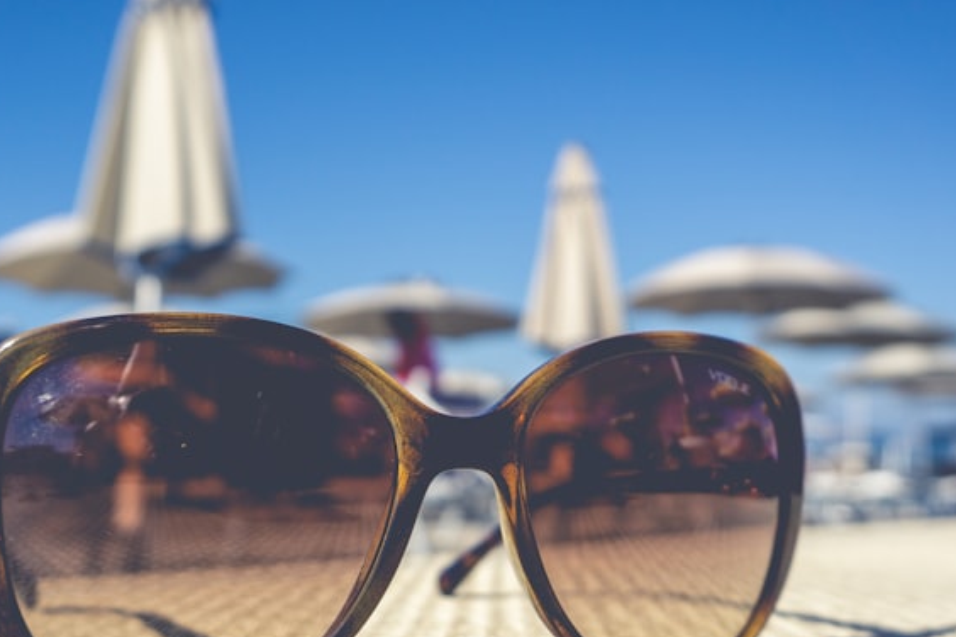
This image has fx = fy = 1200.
Guess how far the sunglasses at (327,483) is from the lens. Use m. It's about 0.194 metres away.
